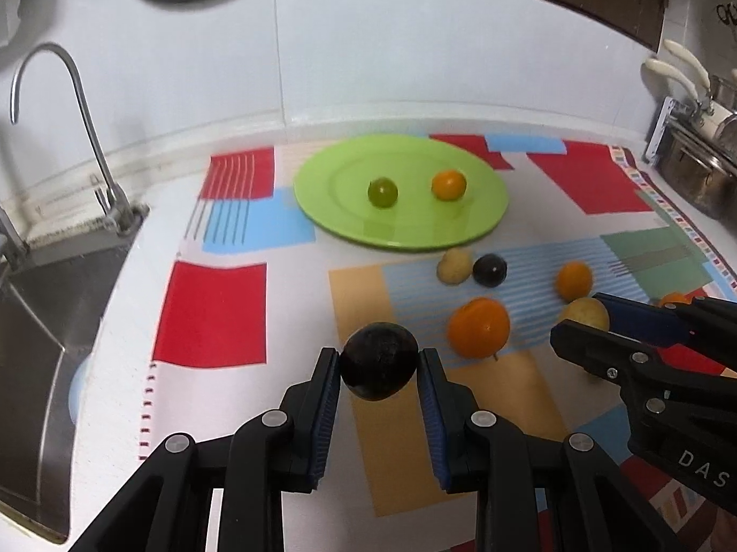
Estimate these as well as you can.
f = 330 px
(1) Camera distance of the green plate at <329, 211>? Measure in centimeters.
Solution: 29 centimeters
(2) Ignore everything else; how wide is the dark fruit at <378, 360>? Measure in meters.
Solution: 0.03 meters
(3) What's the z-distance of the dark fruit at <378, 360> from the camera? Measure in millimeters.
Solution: 108 millimeters
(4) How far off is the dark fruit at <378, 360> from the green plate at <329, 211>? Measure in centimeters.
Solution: 20 centimeters
